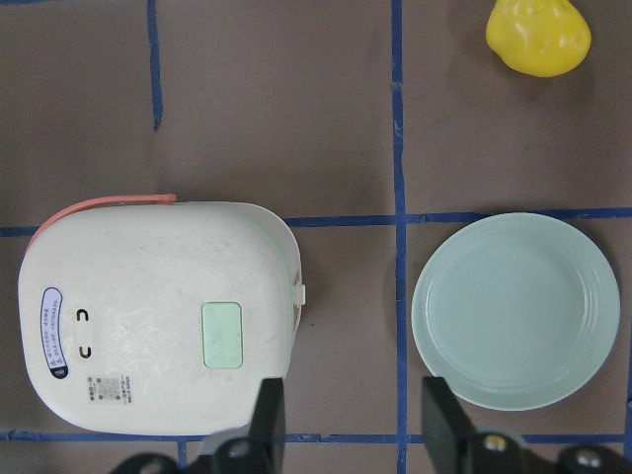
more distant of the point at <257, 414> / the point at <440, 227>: The point at <440, 227>
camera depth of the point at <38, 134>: 48 centimetres
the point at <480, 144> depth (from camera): 45 centimetres
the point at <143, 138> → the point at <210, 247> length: 23 centimetres
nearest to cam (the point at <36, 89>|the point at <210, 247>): The point at <210, 247>
